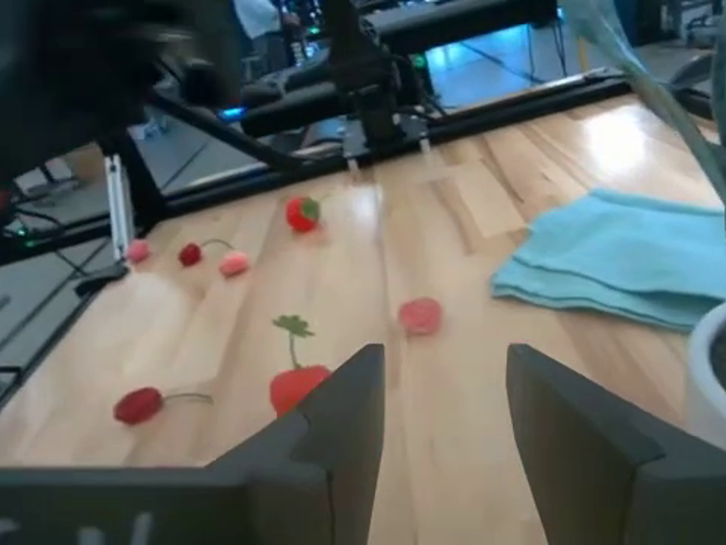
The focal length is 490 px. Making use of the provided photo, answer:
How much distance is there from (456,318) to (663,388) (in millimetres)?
143

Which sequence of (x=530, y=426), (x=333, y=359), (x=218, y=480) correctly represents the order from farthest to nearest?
1. (x=333, y=359)
2. (x=530, y=426)
3. (x=218, y=480)

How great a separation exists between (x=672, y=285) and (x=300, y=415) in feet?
0.979

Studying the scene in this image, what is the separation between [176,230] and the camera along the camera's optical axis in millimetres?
707

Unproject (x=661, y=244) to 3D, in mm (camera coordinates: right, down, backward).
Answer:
(215, -20, -333)

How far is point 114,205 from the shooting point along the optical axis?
0.691 meters

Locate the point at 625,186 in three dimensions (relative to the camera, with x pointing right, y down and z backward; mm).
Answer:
(250, -82, -445)

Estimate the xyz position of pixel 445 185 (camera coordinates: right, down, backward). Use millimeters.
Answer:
(98, -103, -573)

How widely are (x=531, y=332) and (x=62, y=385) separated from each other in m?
0.389

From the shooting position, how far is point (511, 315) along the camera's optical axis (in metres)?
0.337

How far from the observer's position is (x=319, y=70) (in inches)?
41.35

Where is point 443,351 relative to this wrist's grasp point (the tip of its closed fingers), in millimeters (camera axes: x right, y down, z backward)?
(35, 34, -219)

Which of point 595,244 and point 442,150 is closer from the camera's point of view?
point 595,244

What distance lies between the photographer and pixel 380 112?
27.37 inches

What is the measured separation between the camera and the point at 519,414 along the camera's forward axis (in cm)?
9.4

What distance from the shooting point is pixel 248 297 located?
474mm

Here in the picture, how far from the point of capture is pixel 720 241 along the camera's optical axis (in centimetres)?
32.0

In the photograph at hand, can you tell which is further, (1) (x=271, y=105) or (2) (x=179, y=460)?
(1) (x=271, y=105)

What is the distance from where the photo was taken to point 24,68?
0.551 feet

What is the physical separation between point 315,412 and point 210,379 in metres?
0.331

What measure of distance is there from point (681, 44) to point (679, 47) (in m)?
0.104

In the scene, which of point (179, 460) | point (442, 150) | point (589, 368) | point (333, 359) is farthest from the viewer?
point (442, 150)

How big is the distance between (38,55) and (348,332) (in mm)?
259

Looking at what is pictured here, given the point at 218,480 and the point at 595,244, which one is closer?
the point at 218,480

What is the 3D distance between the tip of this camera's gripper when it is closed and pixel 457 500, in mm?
158

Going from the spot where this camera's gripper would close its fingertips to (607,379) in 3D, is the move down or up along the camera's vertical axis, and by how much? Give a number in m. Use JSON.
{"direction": "down", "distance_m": 0.041}

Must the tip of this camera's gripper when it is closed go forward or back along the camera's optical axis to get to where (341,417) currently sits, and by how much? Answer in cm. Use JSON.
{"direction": "back", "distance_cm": 3.7}
